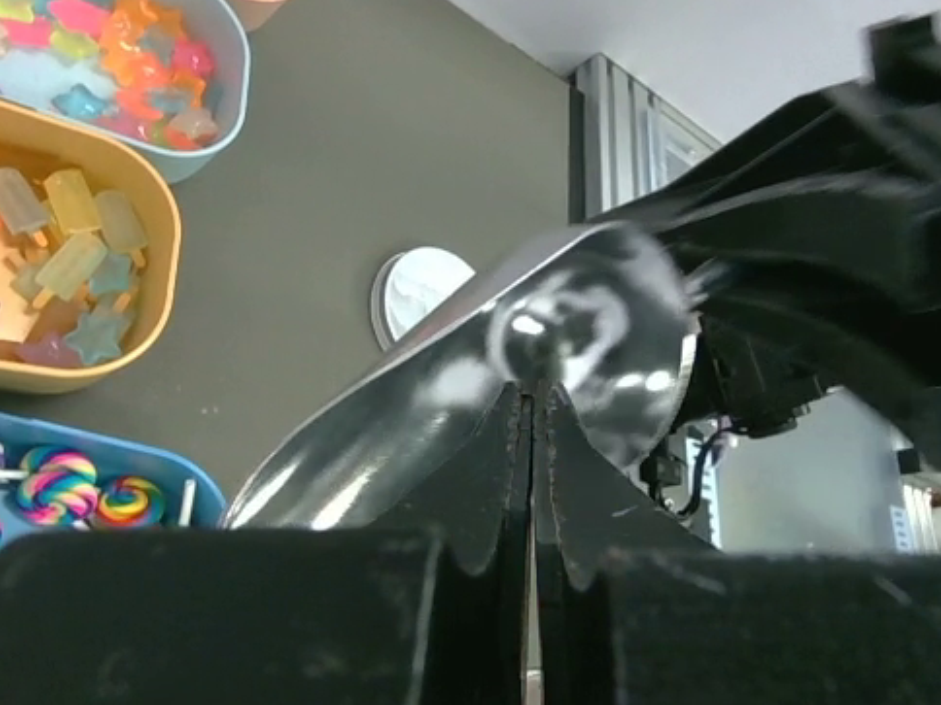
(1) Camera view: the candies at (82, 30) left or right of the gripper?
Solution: Left
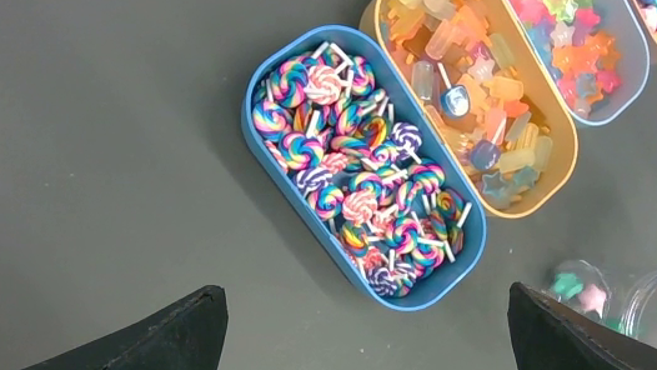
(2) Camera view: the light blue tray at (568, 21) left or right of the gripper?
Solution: Right
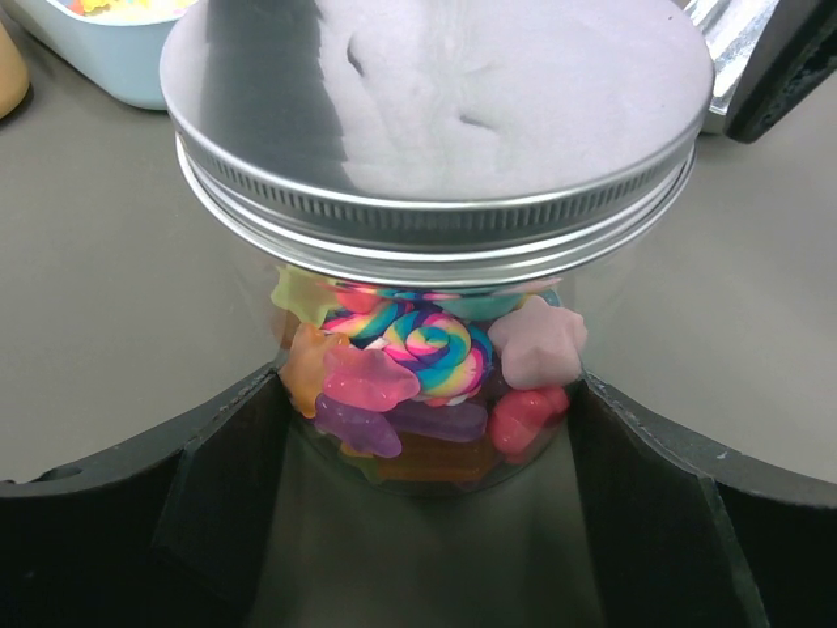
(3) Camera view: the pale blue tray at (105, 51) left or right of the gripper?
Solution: Left
